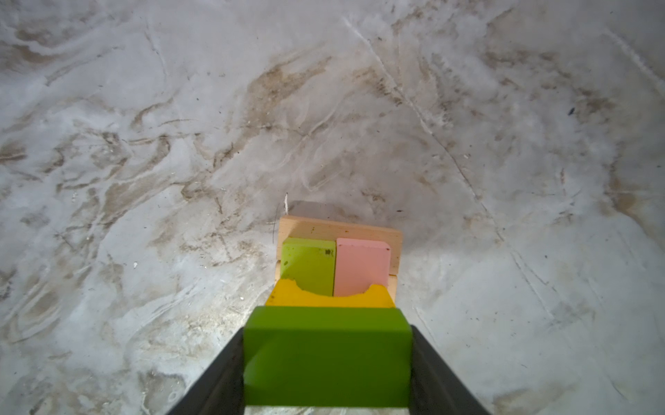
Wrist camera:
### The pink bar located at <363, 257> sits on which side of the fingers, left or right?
right

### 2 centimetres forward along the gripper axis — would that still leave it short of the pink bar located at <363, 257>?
yes

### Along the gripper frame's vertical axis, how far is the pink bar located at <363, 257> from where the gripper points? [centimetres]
0.8 centimetres up

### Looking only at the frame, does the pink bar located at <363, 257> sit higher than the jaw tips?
yes

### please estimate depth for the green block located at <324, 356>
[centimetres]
8.0 centimetres

